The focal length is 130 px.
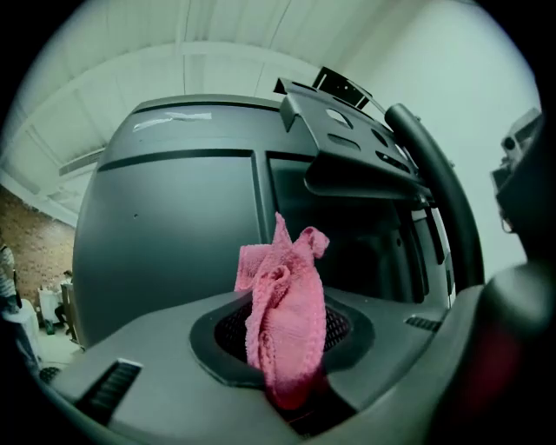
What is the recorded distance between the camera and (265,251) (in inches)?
4.24

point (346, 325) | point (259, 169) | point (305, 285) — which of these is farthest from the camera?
point (259, 169)

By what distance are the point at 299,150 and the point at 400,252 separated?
268mm

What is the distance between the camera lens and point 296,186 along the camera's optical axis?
162 mm

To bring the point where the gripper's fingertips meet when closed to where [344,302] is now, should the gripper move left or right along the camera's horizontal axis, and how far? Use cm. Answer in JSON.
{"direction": "right", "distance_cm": 3.2}

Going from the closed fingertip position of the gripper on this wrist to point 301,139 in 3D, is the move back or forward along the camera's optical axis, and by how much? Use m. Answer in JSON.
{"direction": "forward", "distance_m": 0.087}

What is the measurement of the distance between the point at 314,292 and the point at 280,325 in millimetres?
31

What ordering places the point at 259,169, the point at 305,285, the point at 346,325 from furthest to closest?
the point at 259,169 > the point at 305,285 > the point at 346,325

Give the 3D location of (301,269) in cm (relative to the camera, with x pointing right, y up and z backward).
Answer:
(1.6, -3.4, -8.9)

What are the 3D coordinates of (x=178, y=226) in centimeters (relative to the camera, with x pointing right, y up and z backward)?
(-9.6, -0.5, -10.8)

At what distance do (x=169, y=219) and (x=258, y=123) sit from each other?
0.185 meters

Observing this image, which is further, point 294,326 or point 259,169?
point 259,169

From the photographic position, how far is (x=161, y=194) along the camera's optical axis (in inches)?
4.29

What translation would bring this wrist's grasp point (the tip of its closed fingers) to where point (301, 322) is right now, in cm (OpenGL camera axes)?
(0.6, -1.0, 4.1)

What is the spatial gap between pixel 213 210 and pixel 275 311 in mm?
106

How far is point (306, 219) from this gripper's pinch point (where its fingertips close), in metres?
0.075

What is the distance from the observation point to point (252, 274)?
108 millimetres

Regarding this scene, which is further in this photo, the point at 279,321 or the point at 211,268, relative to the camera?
the point at 211,268

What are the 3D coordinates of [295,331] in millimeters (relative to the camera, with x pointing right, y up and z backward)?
(10, -68, -67)

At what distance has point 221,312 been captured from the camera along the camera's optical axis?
64mm

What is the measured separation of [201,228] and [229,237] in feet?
0.094

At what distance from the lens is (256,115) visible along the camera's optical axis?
186 mm

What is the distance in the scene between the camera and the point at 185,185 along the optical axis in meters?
0.120

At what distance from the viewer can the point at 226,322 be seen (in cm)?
6.4

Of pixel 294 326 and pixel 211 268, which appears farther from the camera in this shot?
pixel 211 268

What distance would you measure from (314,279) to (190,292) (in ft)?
0.349

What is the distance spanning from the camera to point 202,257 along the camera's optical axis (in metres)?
0.108
